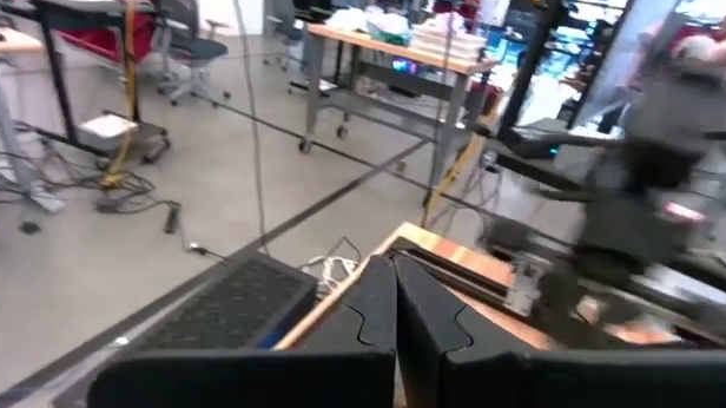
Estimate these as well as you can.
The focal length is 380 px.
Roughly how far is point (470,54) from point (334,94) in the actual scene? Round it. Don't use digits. one hundred fifty-seven centimetres
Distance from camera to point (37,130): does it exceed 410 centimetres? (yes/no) no
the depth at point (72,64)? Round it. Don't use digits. three hundred ninety-four centimetres
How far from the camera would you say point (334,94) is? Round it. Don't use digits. three hundred sixty-five centimetres
